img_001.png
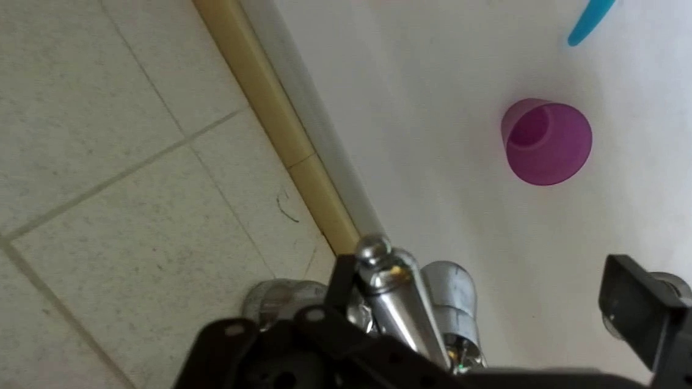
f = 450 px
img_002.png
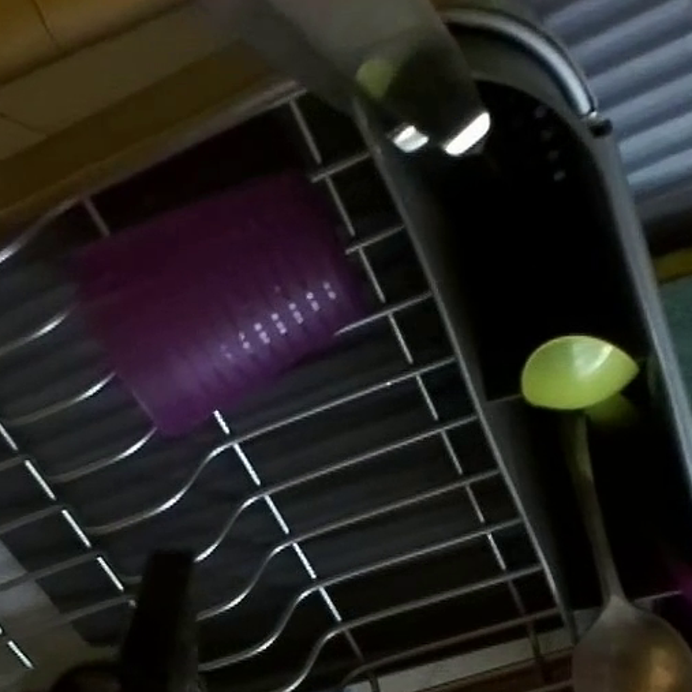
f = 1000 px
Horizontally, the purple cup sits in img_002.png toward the left.
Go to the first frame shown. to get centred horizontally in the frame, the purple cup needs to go left.
